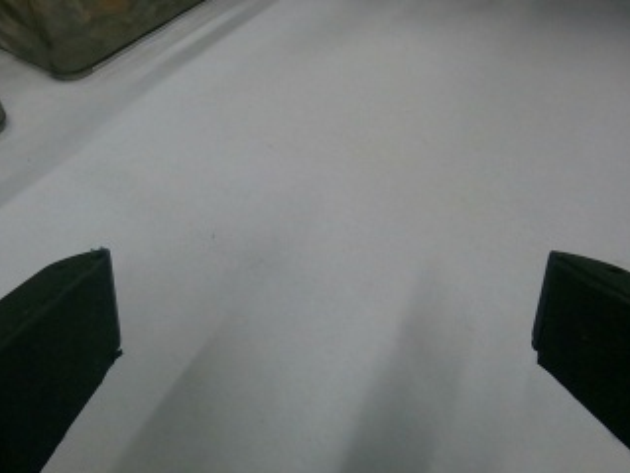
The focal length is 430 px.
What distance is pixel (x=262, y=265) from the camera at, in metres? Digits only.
0.143

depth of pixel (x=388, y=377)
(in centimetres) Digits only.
12.6

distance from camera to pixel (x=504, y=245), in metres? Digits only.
0.166

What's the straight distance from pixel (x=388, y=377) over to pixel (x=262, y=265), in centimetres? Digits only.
5.3

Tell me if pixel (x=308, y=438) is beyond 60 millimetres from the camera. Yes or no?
yes

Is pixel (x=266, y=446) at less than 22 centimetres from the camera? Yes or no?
yes

